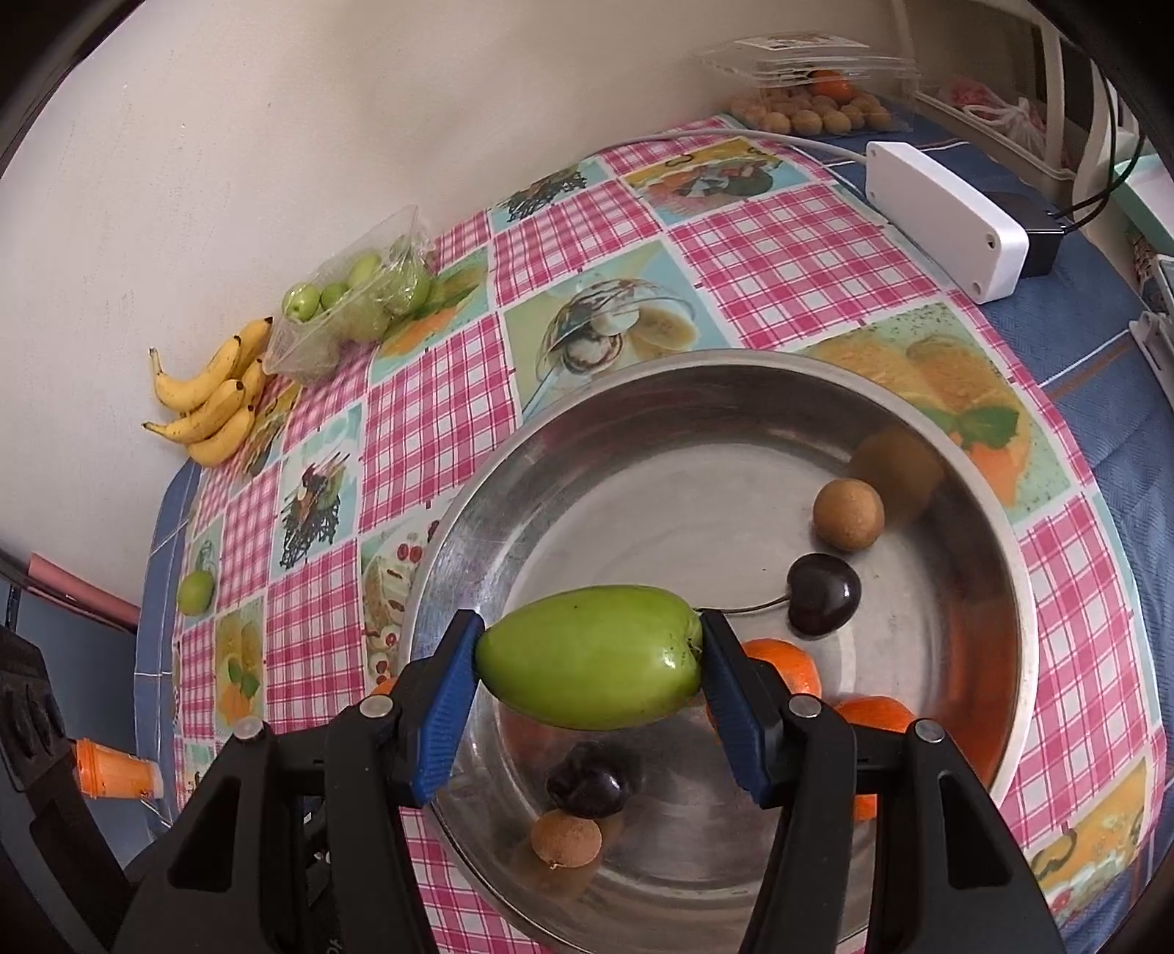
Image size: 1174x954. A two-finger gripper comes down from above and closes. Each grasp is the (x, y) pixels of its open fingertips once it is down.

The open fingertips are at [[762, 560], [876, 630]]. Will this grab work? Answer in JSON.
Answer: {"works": true}

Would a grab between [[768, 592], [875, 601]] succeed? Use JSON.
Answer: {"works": true}

